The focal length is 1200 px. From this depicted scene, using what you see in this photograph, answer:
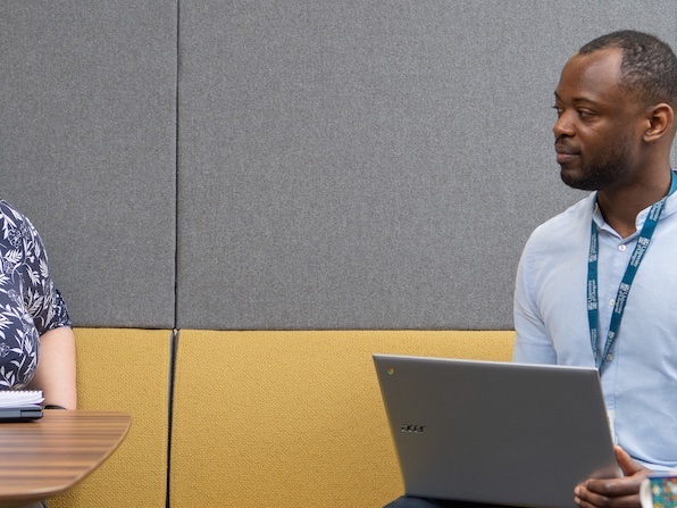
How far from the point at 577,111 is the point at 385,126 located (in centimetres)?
69

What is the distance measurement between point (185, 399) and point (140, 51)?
0.75m

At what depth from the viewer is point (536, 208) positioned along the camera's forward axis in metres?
2.60

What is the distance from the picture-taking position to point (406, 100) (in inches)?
103

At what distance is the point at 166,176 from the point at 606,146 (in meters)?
1.04

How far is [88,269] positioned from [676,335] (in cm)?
129

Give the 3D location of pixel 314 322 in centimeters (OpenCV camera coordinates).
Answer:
(-5, 15, 260)

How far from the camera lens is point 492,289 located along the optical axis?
260cm

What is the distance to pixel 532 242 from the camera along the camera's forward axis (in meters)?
2.16

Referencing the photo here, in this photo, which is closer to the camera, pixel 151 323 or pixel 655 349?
pixel 655 349

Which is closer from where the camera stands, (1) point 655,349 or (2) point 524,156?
(1) point 655,349

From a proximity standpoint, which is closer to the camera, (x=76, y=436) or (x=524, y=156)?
(x=76, y=436)

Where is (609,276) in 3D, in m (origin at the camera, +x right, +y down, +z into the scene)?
(0.45, 0.04, 1.98)

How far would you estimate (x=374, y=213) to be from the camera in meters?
2.61

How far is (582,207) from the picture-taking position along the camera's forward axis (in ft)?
6.92

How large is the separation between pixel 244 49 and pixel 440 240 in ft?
1.94

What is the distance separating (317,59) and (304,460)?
2.82 ft

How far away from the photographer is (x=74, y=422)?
1859 millimetres

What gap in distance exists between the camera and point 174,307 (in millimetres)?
2608

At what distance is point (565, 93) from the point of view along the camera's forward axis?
79.1 inches

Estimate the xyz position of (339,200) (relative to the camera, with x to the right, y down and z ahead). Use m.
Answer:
(0.00, -0.12, 2.61)
